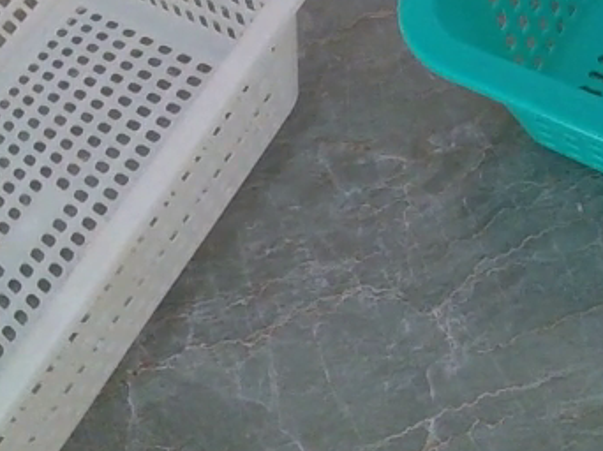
Input: To hide the part of the white basket at pixel (55, 80), which half of the photo should you cover, the left or right? Answer in JSON.
Output: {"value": "left"}
Input: Could the gripper sweep through the whole right half of the photo and hit the part of the white basket at pixel (55, 80)? Answer in JSON.
Output: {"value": "no"}
